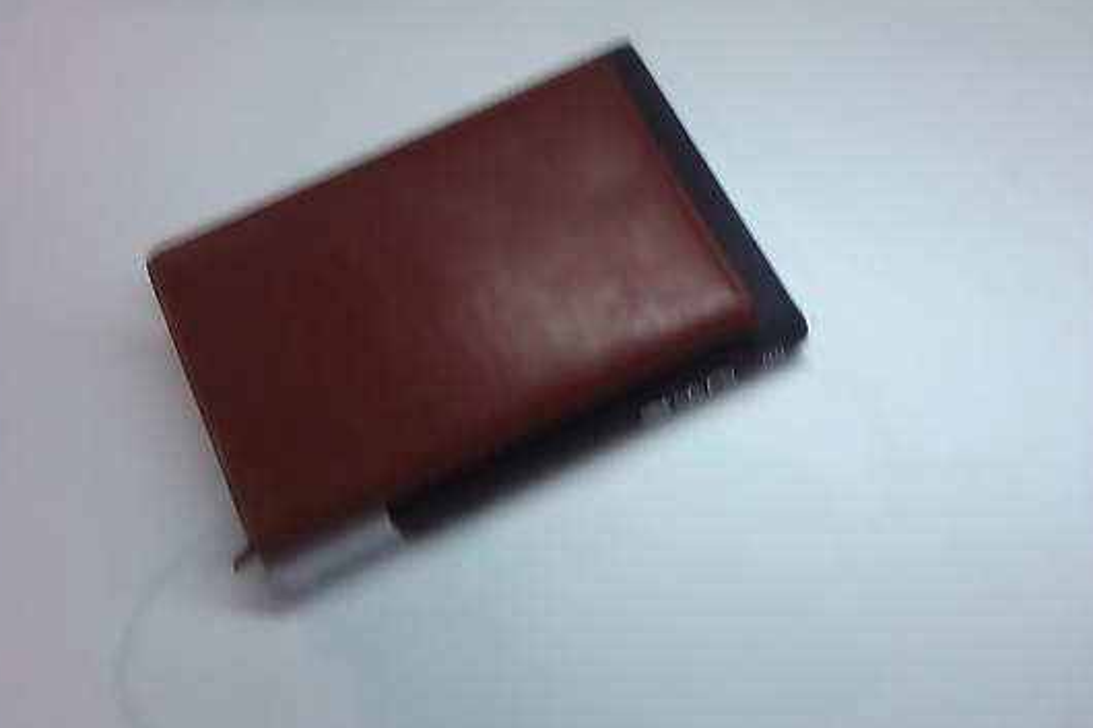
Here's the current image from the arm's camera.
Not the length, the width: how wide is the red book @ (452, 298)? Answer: 15.6 centimeters
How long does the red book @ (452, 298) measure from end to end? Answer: 24.2 centimeters
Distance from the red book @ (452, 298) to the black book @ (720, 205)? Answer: 12.7 centimeters
